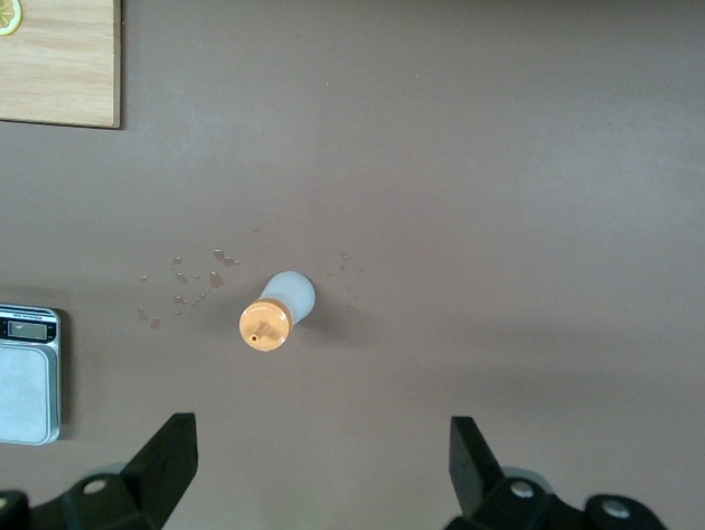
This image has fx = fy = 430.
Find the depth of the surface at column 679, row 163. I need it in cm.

about 57.1 centimeters

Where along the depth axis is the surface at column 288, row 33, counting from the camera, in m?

about 0.564 meters

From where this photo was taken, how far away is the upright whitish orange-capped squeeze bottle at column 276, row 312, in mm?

about 449 millimeters

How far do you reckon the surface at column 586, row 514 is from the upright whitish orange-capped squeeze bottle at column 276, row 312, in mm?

about 375 millimeters

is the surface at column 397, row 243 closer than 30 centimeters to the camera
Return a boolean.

false

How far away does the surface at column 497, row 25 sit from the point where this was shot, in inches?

about 21.9 inches

